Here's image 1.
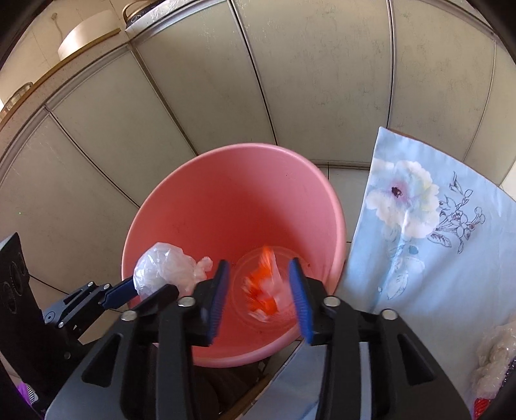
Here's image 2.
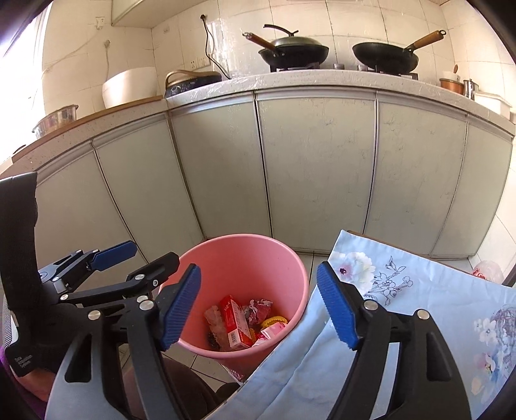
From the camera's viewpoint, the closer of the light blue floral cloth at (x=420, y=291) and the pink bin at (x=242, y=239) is the light blue floral cloth.
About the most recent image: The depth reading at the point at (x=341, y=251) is 29.5 cm.
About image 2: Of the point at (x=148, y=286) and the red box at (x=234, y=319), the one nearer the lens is the point at (x=148, y=286).
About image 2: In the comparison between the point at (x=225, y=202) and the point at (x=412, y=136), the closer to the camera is the point at (x=412, y=136).
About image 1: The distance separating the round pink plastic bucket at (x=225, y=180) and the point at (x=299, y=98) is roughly 44.4 cm.
